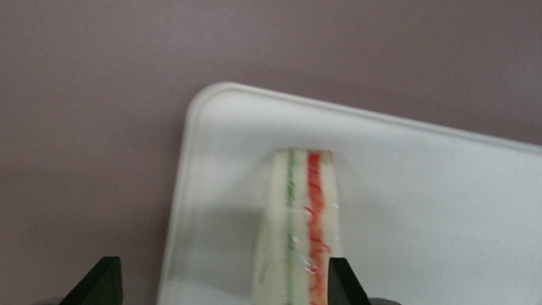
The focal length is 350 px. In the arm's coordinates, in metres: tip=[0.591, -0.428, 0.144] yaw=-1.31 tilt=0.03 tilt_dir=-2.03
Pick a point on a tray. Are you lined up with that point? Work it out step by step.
Tray: pixel (433, 190)
Spot straight below the gripper: (235, 179)
Gap right in the picture ≈ 0.176 m
Gap up in the picture ≈ -0.014 m
Picture right, in the arm's axes = (cos(yaw), sin(yaw)) = (cos(-1.31), sin(-1.31)) = (0.258, -0.966)
Picture up, in the arm's axes = (-sin(yaw), cos(yaw)) = (0.966, 0.258)
Move = gap right × picture right + gap up × picture up = 0.176 × (0.258, -0.966) + (-0.014) × (0.966, 0.258) = (0.032, -0.174) m
New position = tip + move = (0.591, -0.428) + (0.032, -0.174) = (0.623, -0.602) m
Length of the move = √(0.032² + (-0.174)²) = 0.177 m
Lined up (within 0.02 m)? 0.177 ≥ 0.02, so no
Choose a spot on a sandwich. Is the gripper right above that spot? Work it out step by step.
Sandwich: pixel (295, 247)
Spot straight below the gripper: (235, 179)
Gap right in the picture ≈ 0.044 m
Gap up in the picture ≈ -0.033 m
Picture right, in the arm's axes = (cos(yaw), sin(yaw)) = (cos(-1.31), sin(-1.31)) = (0.258, -0.966)
Picture up, in the arm's axes = (-sin(yaw), cos(yaw)) = (0.966, 0.258)
Move = gap right × picture right + gap up × picture up = 0.044 × (0.258, -0.966) + (-0.033) × (0.966, 0.258) = (-0.021, -0.051) m
New position = tip + move = (0.591, -0.428) + (-0.021, -0.051) = (0.570, -0.479) m
Length of the move = √((-0.021)² + (-0.051)²) = 0.055 m
Lined up (within 0.02 m)? 0.055 ≥ 0.02, so no
